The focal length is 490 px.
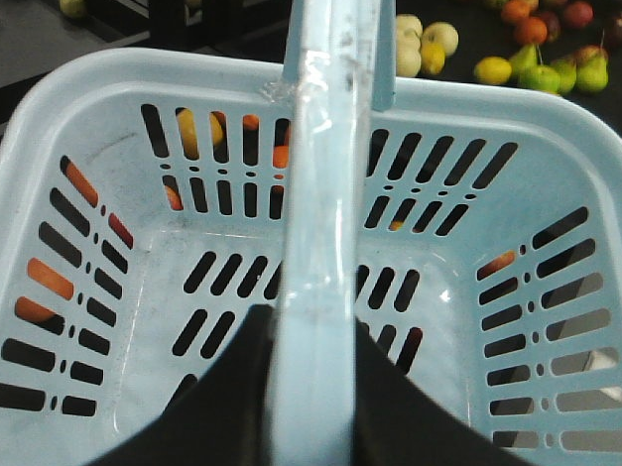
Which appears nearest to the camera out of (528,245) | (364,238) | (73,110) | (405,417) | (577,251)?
(405,417)

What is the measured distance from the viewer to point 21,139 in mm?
199

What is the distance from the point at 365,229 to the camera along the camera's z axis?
0.350 meters

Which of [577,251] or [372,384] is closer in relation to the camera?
[372,384]

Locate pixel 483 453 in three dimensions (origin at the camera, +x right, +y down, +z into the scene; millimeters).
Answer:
(21, 27, 63)

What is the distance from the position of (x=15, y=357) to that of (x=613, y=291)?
26.2 cm

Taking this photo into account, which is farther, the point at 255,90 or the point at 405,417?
the point at 255,90

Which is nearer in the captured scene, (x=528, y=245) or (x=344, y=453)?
(x=344, y=453)

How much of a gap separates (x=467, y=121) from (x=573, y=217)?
0.079 meters

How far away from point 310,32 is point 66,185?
177 millimetres

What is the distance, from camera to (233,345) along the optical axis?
9.4 cm

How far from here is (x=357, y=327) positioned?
100mm

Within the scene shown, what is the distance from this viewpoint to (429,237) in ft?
1.135

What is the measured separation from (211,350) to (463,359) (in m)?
0.164

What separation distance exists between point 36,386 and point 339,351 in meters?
0.205

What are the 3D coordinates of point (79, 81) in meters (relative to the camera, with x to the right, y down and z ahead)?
(-0.103, -0.068, 0.215)

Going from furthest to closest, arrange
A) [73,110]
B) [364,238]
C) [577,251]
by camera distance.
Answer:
[364,238] > [577,251] > [73,110]

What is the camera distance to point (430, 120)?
0.761 feet

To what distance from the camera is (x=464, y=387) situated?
1.062 feet

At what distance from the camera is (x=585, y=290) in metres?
0.235

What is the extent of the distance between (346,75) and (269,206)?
0.225 metres

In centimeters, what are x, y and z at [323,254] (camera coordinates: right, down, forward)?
(0.2, 0.4, 9.0)

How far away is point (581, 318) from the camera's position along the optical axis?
0.237 meters
